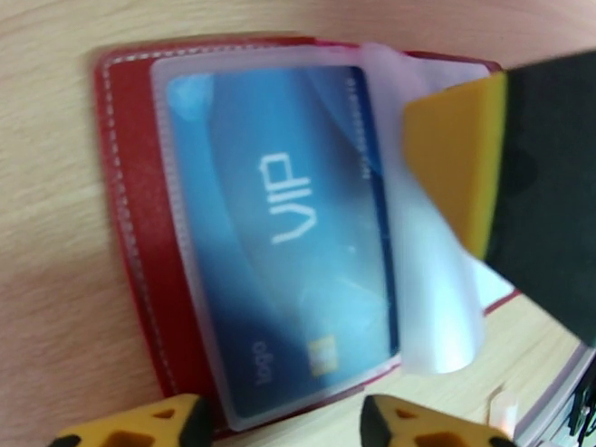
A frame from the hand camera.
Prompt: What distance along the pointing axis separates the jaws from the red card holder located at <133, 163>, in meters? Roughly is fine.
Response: approx. 0.02 m

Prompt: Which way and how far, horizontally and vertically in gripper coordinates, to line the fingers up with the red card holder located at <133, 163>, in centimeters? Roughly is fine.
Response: left 3 cm and up 6 cm

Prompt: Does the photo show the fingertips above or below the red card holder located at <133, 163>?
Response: below

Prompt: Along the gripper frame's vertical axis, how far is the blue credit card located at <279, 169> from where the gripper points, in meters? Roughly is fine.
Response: up 0.05 m

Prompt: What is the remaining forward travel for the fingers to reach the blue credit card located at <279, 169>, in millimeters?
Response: approx. 30 mm

